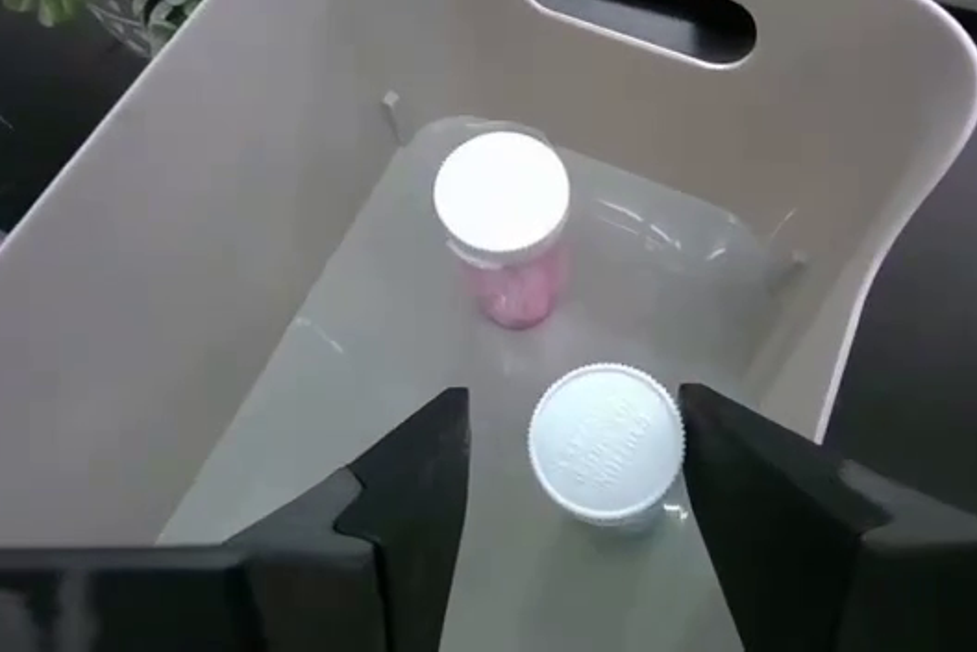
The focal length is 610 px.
Which side of the image centre is crowded by the white bin at pixel column 274, row 263, right or left? Answer: left
Measured horizontally, which side edge of the photo is a longer distance from the white bin at pixel column 274, row 263: left or right? Answer: right
